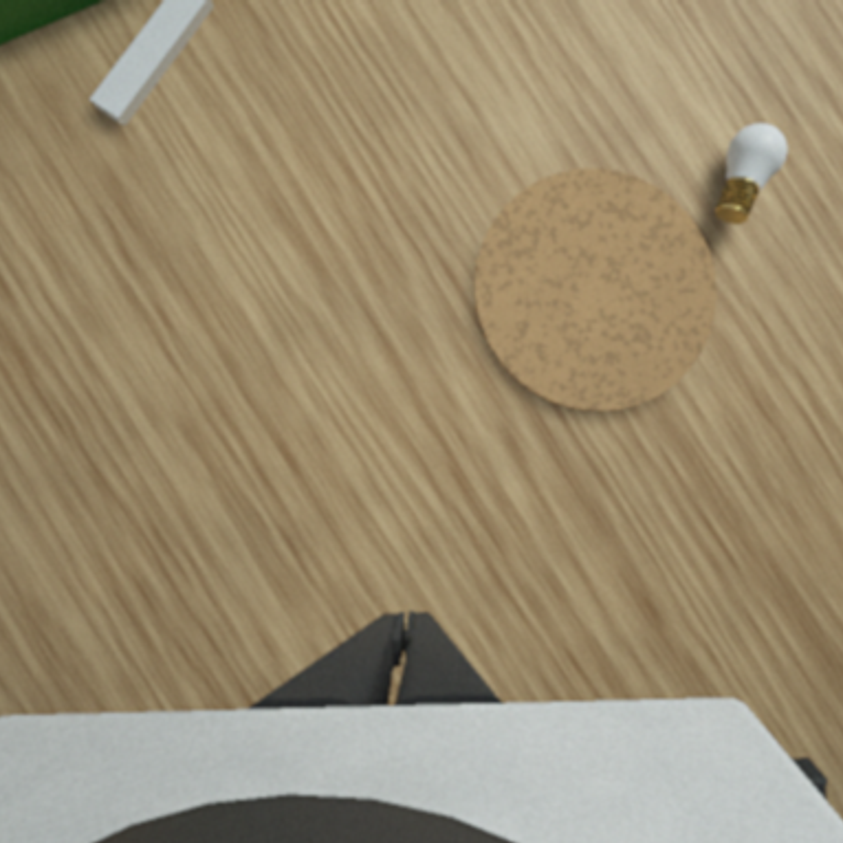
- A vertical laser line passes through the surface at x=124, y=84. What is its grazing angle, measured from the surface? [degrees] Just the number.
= 89
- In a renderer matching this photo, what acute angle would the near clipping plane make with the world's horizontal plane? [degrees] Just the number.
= 5
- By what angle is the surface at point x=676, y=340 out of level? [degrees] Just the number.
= 0
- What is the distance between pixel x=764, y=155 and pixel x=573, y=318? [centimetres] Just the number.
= 9.9
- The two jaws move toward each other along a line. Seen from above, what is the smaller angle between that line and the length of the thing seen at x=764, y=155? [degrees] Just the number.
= 65
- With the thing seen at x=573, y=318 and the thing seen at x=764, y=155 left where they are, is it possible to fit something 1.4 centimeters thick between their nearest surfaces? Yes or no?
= No.
